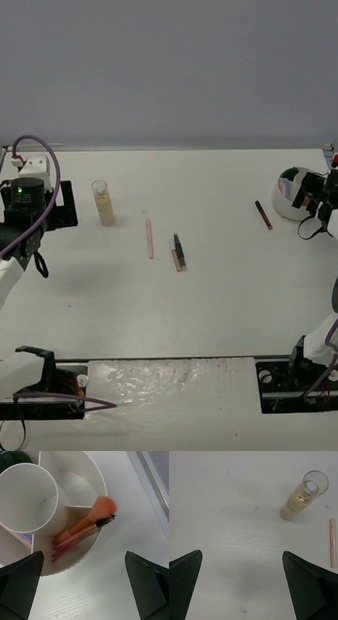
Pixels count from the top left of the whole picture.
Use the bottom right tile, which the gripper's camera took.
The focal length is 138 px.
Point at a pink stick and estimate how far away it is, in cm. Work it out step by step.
Position in the image: (333, 542)
Endpoints: (332, 518), (334, 568)
Apparent span = √((334 - 332)² + (568 - 518)²) = 50 px
True span ≈ 13.1 cm
Depth = focal length × true span / apparent span = 138 × 13.1 / 50 = 36.2 cm
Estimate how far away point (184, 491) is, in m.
0.388
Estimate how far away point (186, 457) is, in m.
0.401
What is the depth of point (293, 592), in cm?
11.7
